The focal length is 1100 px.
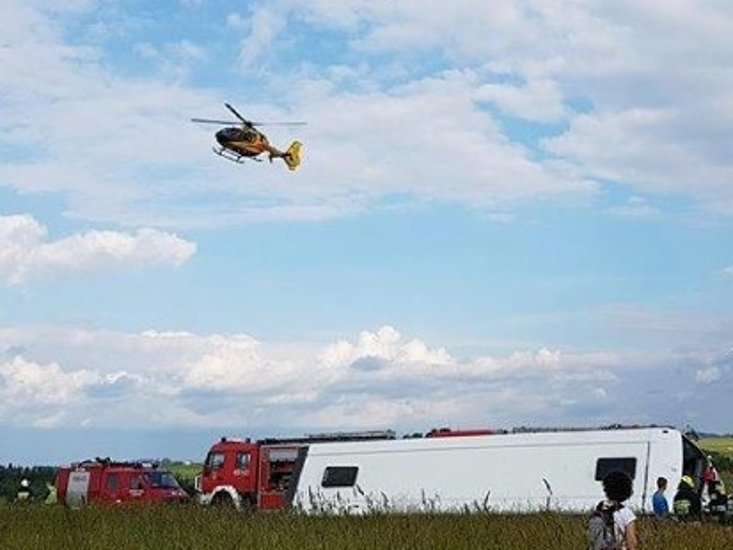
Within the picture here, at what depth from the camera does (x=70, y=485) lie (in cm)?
3872

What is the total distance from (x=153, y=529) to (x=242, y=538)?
1.55m

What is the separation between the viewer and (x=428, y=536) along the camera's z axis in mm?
9982

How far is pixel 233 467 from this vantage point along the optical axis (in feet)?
122

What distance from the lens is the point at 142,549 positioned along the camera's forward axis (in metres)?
9.39

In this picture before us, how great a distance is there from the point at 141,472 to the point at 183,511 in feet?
82.0

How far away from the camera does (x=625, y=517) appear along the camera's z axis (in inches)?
282

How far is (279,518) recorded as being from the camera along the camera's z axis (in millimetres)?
13009

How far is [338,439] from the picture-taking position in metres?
31.5

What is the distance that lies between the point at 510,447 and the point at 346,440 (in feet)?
18.1

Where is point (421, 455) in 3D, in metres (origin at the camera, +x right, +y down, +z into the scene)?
(1.46, 4.67, 28.67)

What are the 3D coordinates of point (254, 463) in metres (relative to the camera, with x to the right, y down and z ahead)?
(-3.54, 6.13, 36.66)

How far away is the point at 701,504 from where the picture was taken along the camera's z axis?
23.5 meters

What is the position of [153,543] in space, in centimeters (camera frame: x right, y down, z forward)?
(-184, 236, 1005)

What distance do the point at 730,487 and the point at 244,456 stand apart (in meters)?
15.8

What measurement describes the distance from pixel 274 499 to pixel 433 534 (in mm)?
26288

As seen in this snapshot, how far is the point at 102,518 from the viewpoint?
1268 centimetres
